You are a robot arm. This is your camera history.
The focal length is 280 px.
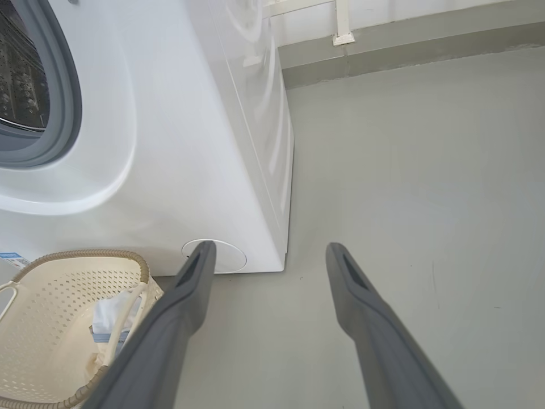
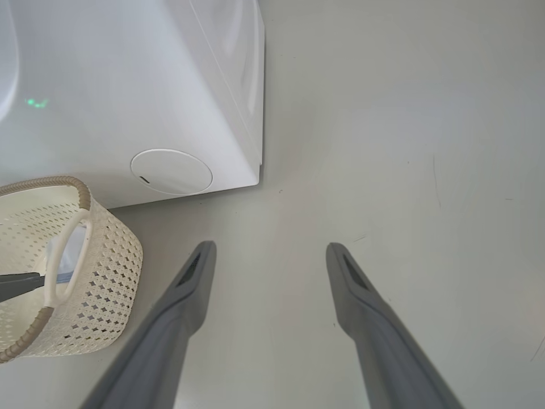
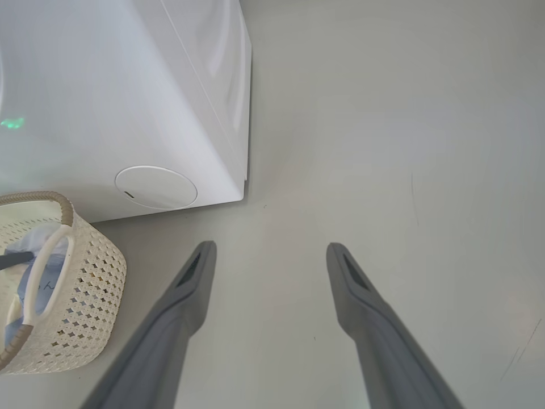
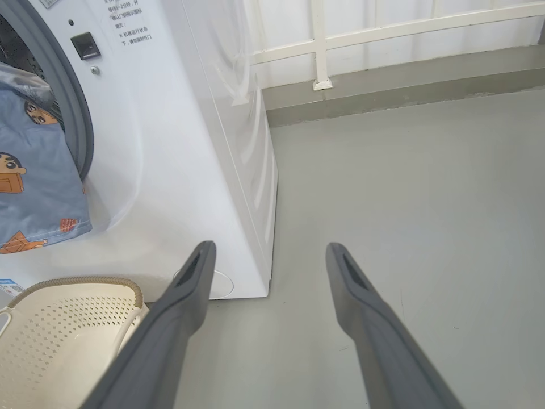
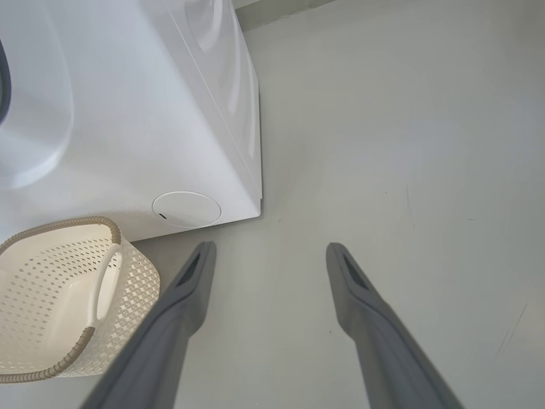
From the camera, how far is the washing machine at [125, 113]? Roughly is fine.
~11 inches
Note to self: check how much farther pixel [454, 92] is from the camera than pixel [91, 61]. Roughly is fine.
~11 inches
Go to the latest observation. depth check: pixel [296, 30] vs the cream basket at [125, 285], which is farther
pixel [296, 30]
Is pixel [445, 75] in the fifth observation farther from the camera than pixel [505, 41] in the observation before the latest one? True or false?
false
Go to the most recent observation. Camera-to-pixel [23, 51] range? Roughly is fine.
~10 inches
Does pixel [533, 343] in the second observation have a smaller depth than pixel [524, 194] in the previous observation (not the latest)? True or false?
true
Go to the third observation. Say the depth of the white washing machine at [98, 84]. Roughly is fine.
~9 inches
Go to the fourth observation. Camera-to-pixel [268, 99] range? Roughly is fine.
~42 inches
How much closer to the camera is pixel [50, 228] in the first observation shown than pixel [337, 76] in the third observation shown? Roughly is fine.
3 inches
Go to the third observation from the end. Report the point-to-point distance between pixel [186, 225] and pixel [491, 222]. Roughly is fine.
~16 inches
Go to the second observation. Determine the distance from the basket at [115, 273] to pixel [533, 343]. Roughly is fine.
~18 inches
